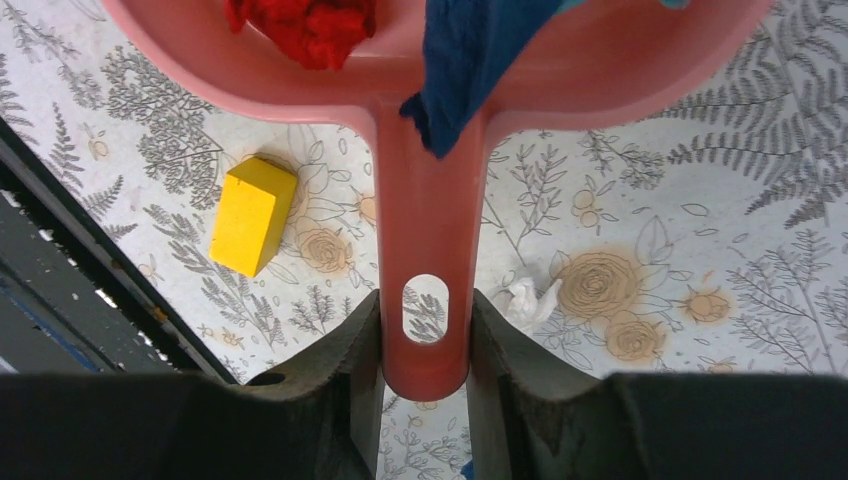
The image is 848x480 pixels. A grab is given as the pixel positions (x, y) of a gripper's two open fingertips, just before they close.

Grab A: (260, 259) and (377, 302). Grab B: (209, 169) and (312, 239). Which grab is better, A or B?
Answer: B

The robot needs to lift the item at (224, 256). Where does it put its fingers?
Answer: [[216, 192], [304, 231]]

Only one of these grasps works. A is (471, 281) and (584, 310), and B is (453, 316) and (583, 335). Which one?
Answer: A

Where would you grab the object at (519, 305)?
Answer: [[485, 287], [570, 306]]

